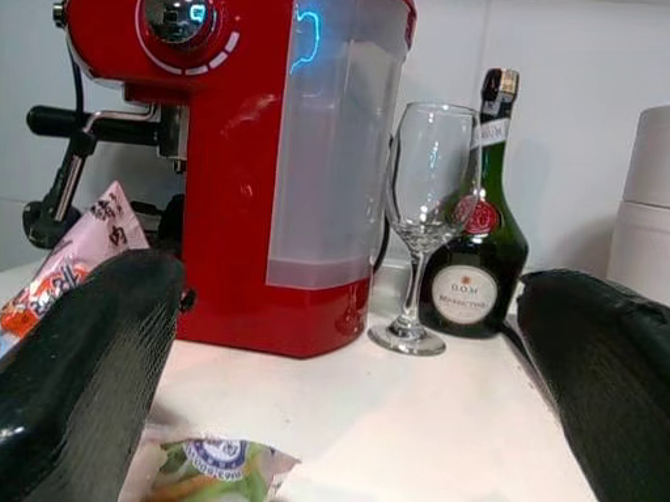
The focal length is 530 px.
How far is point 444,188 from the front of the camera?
416 millimetres

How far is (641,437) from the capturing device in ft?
0.236

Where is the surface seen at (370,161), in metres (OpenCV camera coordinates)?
(0.027, -0.068, 0.399)

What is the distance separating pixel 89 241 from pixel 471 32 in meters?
0.477

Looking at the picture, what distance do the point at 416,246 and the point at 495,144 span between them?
12.8cm

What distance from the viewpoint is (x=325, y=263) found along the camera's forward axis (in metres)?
0.382

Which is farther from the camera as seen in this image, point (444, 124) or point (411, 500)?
point (444, 124)

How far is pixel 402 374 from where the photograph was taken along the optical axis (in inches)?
15.06

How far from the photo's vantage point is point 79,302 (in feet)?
0.231

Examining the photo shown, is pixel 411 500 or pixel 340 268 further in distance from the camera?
pixel 340 268

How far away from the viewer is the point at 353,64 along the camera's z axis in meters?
0.362

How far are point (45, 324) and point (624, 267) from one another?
421 millimetres

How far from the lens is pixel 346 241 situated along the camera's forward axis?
0.394 m

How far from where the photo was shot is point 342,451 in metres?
0.274

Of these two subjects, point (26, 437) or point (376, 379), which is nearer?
point (26, 437)

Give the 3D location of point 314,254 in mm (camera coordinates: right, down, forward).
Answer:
(-15, 2, 377)

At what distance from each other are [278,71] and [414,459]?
10.01 inches

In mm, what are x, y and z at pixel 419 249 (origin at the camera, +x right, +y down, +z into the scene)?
(69, -2, 434)

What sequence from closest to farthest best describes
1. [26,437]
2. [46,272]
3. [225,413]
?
[26,437] → [46,272] → [225,413]

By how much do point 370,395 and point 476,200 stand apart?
19.0cm

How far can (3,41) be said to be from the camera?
57.6cm

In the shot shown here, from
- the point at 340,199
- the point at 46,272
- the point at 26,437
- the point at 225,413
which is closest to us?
the point at 26,437

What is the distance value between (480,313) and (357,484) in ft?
0.847
